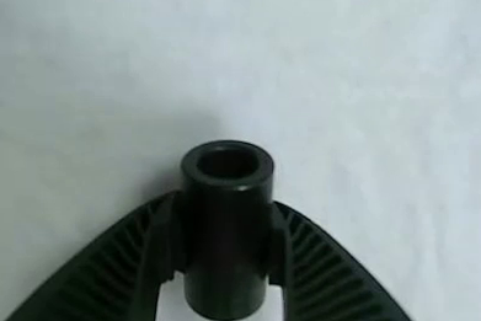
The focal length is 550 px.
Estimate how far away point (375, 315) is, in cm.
9.1
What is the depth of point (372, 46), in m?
0.123
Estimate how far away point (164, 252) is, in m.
0.113
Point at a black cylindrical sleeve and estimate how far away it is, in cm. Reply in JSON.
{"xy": [226, 228], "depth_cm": 11.2}
